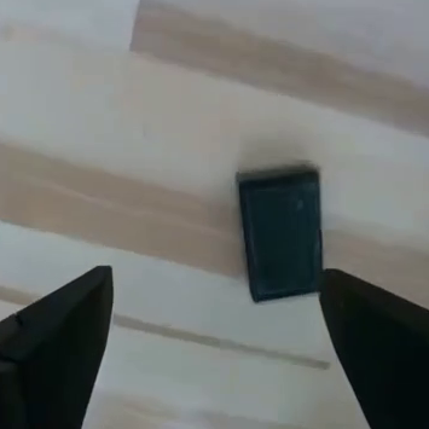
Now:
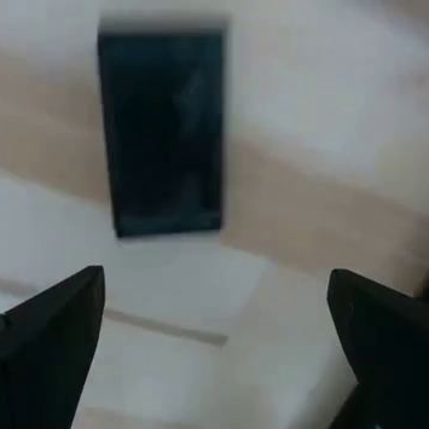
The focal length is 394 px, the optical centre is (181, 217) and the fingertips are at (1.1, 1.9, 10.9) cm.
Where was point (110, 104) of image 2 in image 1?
[251, 224]
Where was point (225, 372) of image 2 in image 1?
[325, 388]
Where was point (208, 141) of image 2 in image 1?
[314, 239]
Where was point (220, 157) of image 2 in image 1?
[320, 245]
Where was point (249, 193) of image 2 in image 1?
[341, 261]
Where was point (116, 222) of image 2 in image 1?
[252, 291]
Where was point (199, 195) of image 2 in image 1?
[309, 270]
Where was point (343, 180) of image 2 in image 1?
[413, 246]
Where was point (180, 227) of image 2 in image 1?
[296, 291]
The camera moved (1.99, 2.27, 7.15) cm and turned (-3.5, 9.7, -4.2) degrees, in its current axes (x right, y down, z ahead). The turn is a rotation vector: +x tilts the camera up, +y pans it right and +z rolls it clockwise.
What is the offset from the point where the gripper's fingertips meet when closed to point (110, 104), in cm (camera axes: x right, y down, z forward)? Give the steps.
Match in image 1: (251, 224)
Lens distortion: small
With the camera's turn undone = (251, 224) rotated by (3.5, -9.7, 4.2) degrees = (184, 203)
Disparity in y = 203 - 104 = 99 px
Pixels from centre = 203 - 217 = -14 px
Depth = (focal length × move down - pixels from centre × move ahead) / disparity = (394 × 2.27 - (-14) × 7.15) / 99 = (894.38 - (-100.1)) / 99 = 994.48 / 99 = 10.0 cm
Right of the camera = (x - centre x) × depth / focal length = (110 - 181) × 10.0 / 394 = -1.8 cm
Down from the camera = (y - centre y) × depth / focal length = (104 - 217) × 10.0 / 394 = -2.9 cm
From the fingertips = (right, down, depth) - fingertips = (-1.8, -2.9, 10.0) - (1.1, 1.9, 10.9) = (-2.9, -4.8, -0.9) cm
If I closed now, would that point be between the fingertips? no
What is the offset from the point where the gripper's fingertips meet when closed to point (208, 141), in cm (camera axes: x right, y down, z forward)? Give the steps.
Match in image 1: (314, 239)
Lens distortion: small
With the camera's turn undone = (314, 239) rotated by (3.5, -9.7, 4.2) degrees = (242, 221)
Disparity in y = 221 - 141 = 80 px
Pixels from centre = 221 - 217 = 4 px
Depth = (focal length × move down - pixels from centre × move ahead) / disparity = (394 × 2.27 - 4 × 7.15) / 80 = (894.38 - 28.6) / 80 = 865.78 / 80 = 10.8 cm
Right of the camera = (x - centre x) × depth / focal length = (208 - 181) × 10.8 / 394 = 0.7 cm
Down from the camera = (y - centre y) × depth / focal length = (141 - 217) × 10.8 / 394 = -2.1 cm
From the fingertips = (right, down, depth) - fingertips = (0.7, -2.1, 10.8) - (1.1, 1.9, 10.9) = (-0.4, -4.0, -0.1) cm
If I closed now, would that point be between the fingertips? no
